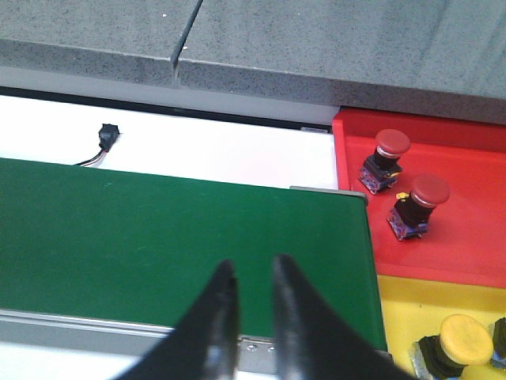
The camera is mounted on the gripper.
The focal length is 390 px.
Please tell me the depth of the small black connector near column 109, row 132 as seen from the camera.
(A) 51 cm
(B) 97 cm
(A)
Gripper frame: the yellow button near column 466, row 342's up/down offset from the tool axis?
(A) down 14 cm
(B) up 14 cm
(A)
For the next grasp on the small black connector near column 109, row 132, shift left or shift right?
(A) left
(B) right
(A)
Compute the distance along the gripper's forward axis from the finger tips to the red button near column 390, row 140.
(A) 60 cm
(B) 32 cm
(B)
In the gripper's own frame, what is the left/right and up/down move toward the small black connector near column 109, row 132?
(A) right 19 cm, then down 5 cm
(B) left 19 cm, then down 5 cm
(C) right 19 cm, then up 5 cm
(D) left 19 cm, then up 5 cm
(B)
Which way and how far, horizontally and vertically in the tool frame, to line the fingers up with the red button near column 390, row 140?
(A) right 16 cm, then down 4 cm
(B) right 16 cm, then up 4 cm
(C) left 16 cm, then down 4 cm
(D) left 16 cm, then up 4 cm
(A)
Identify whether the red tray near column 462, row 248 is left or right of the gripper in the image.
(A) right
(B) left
(A)
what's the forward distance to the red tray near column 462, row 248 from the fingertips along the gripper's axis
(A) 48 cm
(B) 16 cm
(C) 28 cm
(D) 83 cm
(C)
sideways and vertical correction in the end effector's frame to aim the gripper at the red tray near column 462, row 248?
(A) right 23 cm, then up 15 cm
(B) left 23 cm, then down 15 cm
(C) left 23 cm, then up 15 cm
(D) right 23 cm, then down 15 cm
(D)
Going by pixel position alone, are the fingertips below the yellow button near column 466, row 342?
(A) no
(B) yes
(A)
